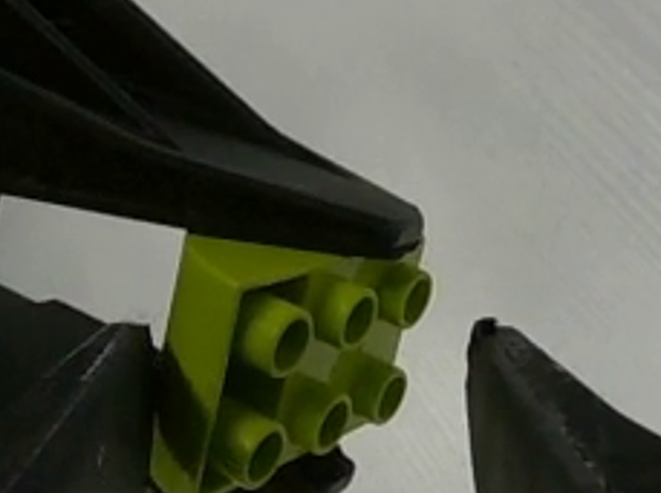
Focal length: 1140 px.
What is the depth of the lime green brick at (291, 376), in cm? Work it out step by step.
Real size ≈ 2.8 cm
Opposite edges: (286, 463), (300, 250)
Size in pixels = √((300 - 286)² + (463 - 250)²) = 213 px
Distance from the camera = focal length · real size / size in pixels = 1140 · 2.8 / 213 = 15.0 cm
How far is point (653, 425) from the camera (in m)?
0.356
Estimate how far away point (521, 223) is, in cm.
39.1
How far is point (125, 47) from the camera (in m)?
0.180
